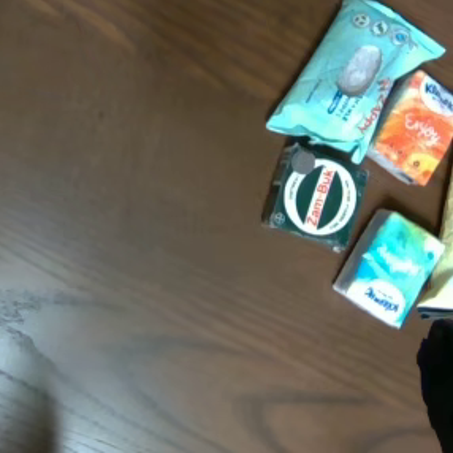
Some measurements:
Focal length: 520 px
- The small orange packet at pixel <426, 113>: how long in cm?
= 7.5
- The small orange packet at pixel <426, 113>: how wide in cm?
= 5.3
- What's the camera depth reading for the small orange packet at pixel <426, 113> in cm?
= 38.1
